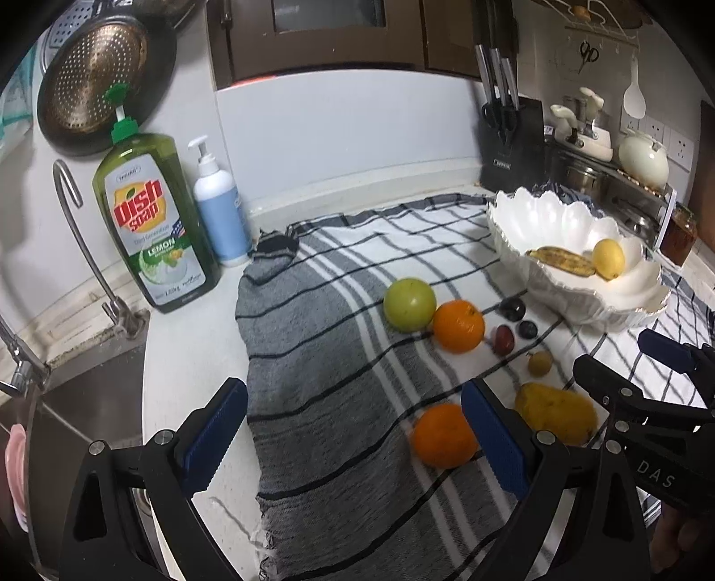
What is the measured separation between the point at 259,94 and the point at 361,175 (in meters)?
0.226

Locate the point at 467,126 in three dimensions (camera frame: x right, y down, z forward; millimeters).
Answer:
(241, -379, 464)

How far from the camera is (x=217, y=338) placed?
27.0cm

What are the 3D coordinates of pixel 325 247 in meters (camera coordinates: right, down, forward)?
(-0.039, -0.078, 0.375)

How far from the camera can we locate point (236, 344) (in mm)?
263

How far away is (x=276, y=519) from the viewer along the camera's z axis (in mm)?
138

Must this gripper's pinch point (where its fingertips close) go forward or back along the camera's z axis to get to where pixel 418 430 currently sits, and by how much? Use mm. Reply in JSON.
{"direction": "forward", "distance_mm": 29}

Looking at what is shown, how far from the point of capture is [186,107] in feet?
0.812

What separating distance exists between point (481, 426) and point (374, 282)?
0.776 ft

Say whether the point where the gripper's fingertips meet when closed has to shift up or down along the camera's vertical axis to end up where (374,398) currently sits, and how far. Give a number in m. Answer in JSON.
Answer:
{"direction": "down", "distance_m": 0.039}

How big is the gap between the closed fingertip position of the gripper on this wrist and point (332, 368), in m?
0.104

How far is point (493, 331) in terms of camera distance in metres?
0.245

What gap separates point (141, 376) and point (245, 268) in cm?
18.7

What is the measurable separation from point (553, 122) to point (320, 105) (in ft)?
2.162

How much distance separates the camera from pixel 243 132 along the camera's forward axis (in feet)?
1.033

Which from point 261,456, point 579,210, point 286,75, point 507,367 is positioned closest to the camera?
point 261,456

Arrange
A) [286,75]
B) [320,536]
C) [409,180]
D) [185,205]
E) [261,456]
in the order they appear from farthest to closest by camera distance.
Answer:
[409,180]
[286,75]
[185,205]
[261,456]
[320,536]

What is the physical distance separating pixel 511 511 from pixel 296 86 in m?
0.527

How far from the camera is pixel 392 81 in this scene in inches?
13.72

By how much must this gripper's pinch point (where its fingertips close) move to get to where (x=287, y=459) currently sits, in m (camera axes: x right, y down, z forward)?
(-0.048, 0.077, 0.041)

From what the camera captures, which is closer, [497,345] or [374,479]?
[374,479]

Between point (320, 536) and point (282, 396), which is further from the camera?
point (282, 396)

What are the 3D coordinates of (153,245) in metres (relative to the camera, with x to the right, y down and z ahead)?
(-0.226, -0.067, 0.246)

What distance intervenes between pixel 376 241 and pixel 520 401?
0.276 m

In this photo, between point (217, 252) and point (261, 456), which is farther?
point (217, 252)

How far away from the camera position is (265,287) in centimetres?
31.5

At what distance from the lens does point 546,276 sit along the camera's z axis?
204 mm
